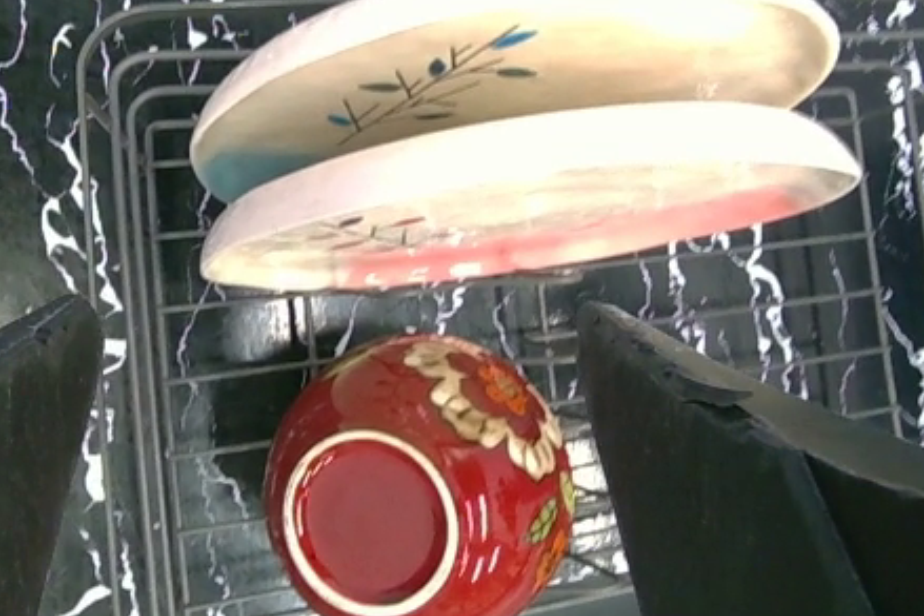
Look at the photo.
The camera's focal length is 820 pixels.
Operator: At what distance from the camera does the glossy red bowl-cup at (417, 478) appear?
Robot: Looks like 25.8 cm.
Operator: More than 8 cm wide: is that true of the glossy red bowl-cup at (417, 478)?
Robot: Yes.
